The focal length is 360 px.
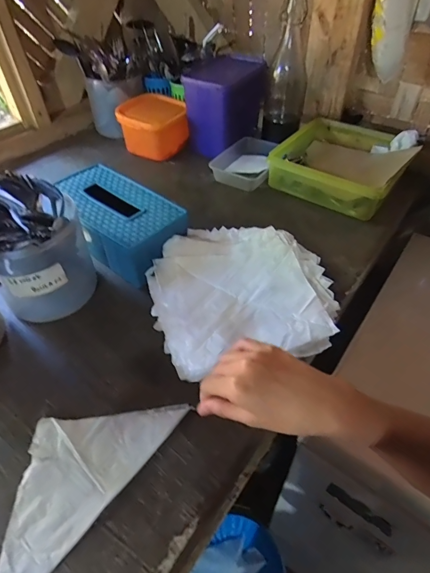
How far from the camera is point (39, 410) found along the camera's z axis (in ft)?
1.425

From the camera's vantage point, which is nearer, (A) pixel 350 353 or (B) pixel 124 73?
(A) pixel 350 353

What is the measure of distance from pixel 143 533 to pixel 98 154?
810 mm

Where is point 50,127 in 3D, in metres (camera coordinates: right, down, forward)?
(-0.408, -0.395, 0.882)

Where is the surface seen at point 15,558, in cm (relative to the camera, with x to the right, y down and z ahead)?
(-18.0, 24.5, 33.7)

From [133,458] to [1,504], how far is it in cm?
13.1

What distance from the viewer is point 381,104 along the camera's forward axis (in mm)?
823

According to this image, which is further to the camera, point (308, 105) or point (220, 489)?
point (308, 105)

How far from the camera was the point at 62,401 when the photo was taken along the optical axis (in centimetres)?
44.2

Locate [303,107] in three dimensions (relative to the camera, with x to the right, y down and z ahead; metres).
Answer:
(0.208, -0.426, 0.842)

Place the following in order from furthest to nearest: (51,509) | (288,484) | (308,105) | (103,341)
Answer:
1. (308,105)
2. (288,484)
3. (103,341)
4. (51,509)

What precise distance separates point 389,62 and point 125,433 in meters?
0.755

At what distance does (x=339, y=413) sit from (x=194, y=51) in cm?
88.2

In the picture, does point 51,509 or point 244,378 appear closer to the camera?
point 244,378

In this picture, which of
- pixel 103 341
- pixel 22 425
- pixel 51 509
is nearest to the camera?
pixel 51 509

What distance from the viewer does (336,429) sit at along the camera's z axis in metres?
0.290

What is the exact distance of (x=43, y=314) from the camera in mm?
519

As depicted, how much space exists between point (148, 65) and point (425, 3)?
2.066 feet

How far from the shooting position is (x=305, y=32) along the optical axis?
0.782 m

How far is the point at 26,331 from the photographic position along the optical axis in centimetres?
51.5

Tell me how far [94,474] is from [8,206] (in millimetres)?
348

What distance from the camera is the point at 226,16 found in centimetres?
91.2

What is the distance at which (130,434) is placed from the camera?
0.413 metres
